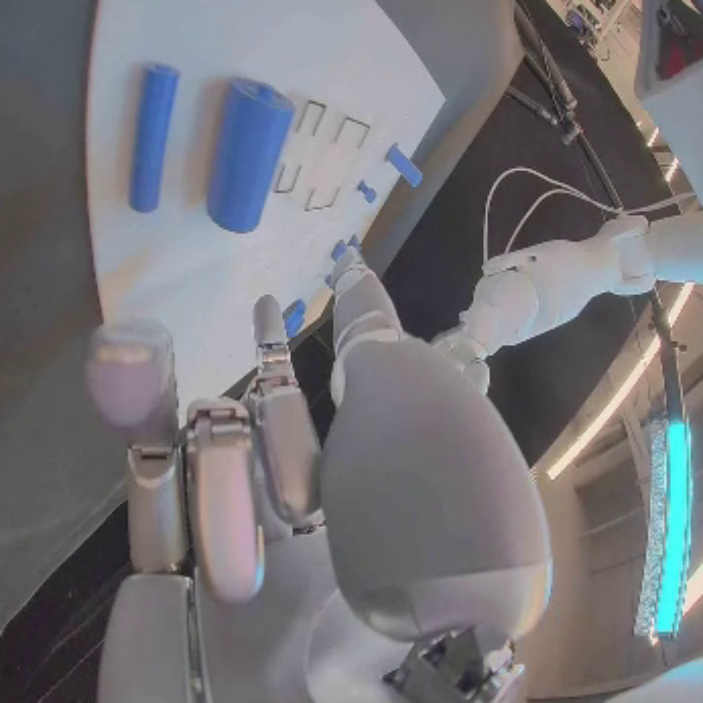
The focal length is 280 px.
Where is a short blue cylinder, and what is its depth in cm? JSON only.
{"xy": [254, 124], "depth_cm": 9.5}
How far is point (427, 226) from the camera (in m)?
0.760
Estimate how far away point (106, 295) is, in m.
0.115
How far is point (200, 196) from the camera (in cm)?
12.9
